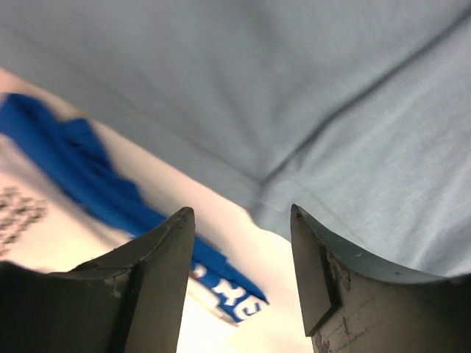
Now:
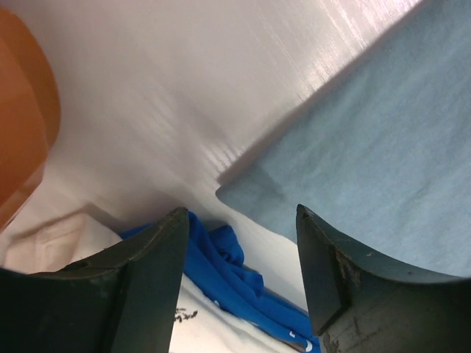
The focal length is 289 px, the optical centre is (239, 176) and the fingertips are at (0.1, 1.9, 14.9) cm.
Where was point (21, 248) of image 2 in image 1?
out of view
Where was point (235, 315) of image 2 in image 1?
[105, 221]
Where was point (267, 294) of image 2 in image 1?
[139, 201]
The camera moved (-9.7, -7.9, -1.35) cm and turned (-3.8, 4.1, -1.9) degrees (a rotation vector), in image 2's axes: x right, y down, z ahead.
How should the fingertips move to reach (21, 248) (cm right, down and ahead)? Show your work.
Same point in image 1: out of view, so can't triangulate
Depth by eye ≈ 18.0 cm
Right of the camera ≈ -13.8 cm
Down from the camera ≈ 4.6 cm
From the fingertips = (right, down, depth) − fingertips = (-13.8, 4.6, 18.0) − (0.1, 1.9, 14.9) = (-13.9, 2.7, 3.1) cm
Between the fingers? no
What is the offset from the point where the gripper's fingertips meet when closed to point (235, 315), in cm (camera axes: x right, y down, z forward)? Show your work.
Same point in image 1: (105, 221)
Lens distortion: small
Without the rotation = (105, 221) rotated by (3.8, -4.1, 1.9) degrees = (79, 198)
Shift in x = 79 − 235 = -156 px
Pixels from centre = 79 − 239 = -160 px
Depth = (focal length × move right − pixels from centre × move ahead) ÷ shift = (289 × (-9.7) − (-160) × (-1.35)) ÷ (-156) = (-2803.3 − 216) ÷ (-156) = -3019.3 ÷ (-156) = 19.4 cm
Right of the camera = (x − centre x) × depth ÷ focal length = (235 − 239) × 19.4 ÷ 289 = -0.3 cm
Down from the camera = (y − centre y) × depth ÷ focal length = (315 − 176) × 19.4 ÷ 289 = 9.3 cm
From the fingertips = (right, down, depth) − fingertips = (-0.3, 9.3, 19.4) − (0.1, 1.9, 14.9) = (-0.4, 7.4, 4.5) cm
Between the fingers? no
